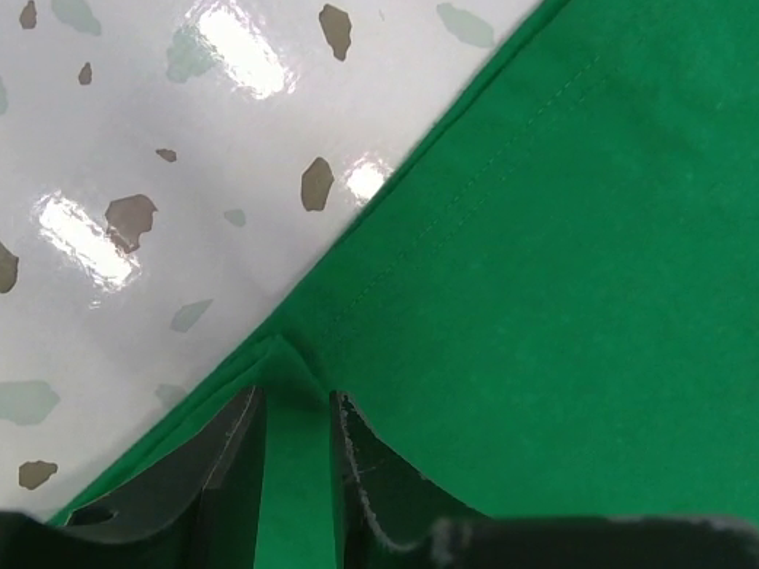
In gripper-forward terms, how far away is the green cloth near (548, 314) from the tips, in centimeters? 2.7 cm.
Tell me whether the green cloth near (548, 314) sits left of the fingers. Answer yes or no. No.
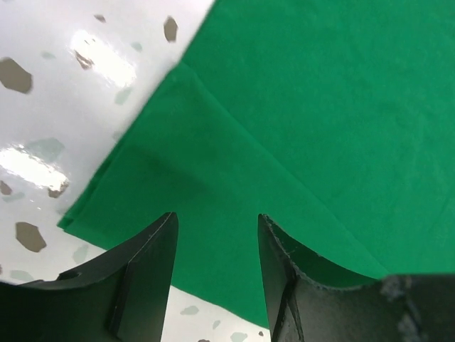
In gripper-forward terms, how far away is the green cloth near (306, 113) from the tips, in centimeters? 9.3 cm.
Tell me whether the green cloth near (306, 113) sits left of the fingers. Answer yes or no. No.
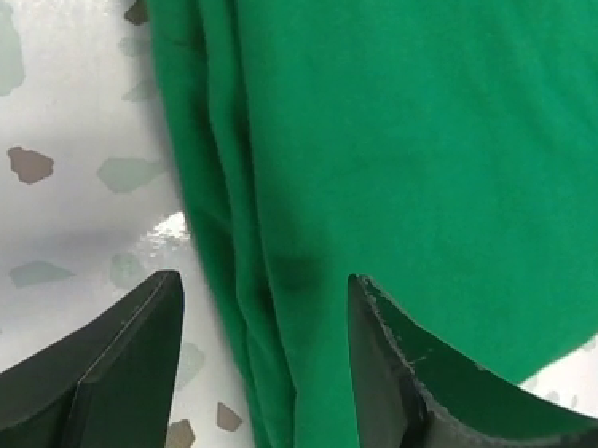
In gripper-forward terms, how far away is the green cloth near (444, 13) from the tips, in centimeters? 7.2 cm.
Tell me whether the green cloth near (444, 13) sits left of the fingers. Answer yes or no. No.
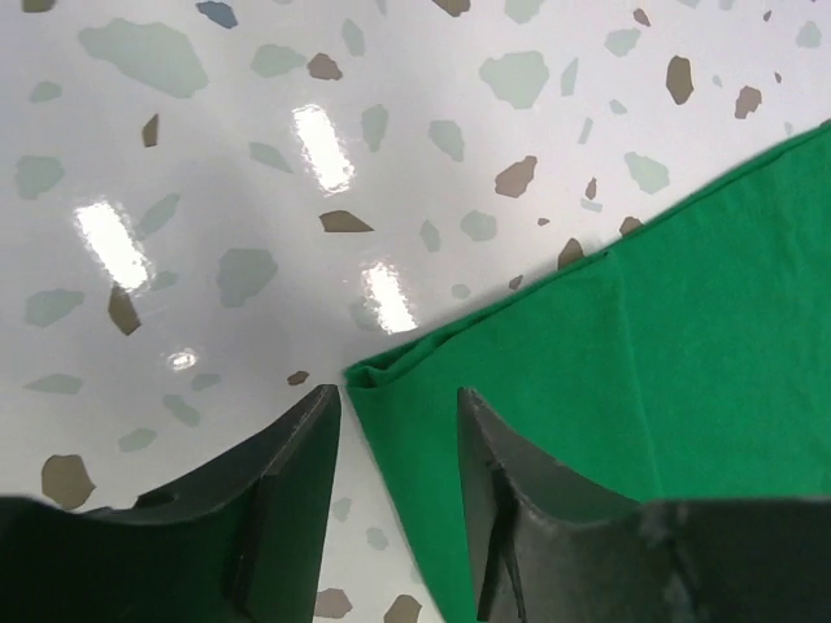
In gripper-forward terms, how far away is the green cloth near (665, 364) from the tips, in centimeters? 5.3 cm.
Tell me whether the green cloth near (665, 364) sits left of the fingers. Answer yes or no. No.
